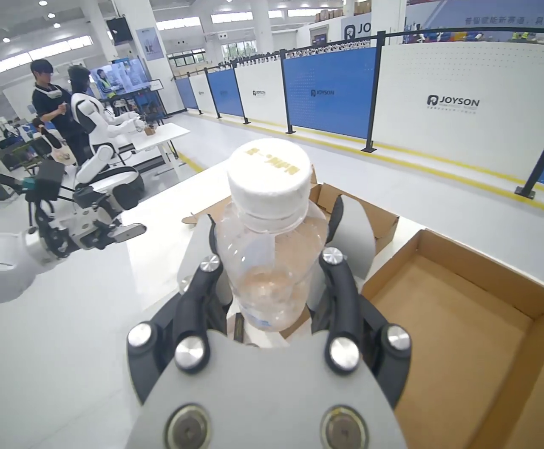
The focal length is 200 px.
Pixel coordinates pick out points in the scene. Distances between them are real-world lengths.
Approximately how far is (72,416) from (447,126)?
128.08 inches

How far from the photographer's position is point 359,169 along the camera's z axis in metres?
2.20

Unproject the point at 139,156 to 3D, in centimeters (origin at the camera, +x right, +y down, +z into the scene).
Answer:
(-258.6, -117.0, 389.3)

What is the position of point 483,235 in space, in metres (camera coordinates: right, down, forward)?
(1.424, 0.129, 1.294)

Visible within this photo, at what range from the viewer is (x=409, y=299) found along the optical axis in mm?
343

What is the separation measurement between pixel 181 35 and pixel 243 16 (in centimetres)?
181.2

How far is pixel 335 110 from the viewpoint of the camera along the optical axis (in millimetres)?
2624

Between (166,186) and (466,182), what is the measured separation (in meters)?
3.28

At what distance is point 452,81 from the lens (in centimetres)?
155.4

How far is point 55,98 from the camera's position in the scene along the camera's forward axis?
202.9 centimetres

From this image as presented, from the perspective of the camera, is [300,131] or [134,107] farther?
[134,107]

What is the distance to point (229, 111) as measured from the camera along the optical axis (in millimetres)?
4859

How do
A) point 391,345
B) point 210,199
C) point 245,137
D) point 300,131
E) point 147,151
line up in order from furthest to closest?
point 147,151
point 245,137
point 300,131
point 210,199
point 391,345

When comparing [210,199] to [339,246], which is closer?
[339,246]

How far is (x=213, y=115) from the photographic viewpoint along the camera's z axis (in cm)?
554.8

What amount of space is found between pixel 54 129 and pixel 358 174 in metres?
4.61

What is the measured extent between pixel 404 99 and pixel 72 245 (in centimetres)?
258.2

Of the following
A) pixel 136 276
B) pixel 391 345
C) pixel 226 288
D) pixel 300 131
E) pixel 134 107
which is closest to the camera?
pixel 391 345

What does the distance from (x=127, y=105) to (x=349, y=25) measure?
18.445 ft

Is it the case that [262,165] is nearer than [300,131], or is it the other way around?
[262,165]

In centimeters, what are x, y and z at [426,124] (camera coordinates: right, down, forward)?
(148.9, -89.0, 190.2)

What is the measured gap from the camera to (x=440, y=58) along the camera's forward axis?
153.4cm

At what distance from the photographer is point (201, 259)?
0.09m
